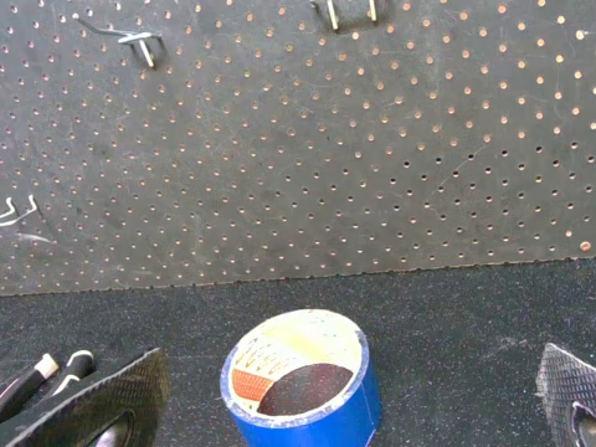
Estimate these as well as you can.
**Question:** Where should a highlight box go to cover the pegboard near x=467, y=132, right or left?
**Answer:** right

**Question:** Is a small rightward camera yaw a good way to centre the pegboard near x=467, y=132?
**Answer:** yes

